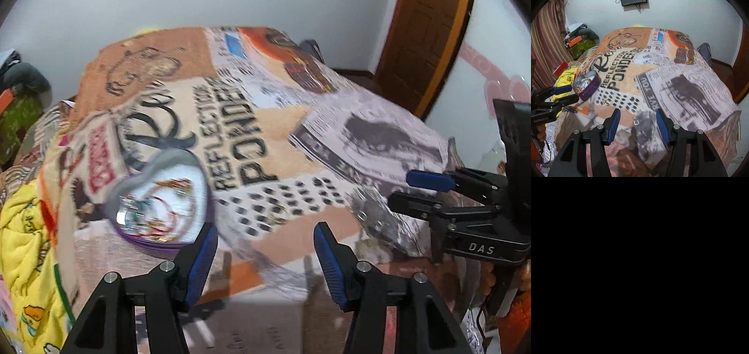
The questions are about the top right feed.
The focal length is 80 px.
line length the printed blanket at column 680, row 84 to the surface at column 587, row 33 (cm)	179.4
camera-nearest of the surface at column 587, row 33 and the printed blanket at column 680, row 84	printed blanket at column 680, row 84
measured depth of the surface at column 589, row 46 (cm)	137.1
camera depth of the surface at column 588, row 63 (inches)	14.2
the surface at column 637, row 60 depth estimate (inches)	11.1
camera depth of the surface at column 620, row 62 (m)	0.285
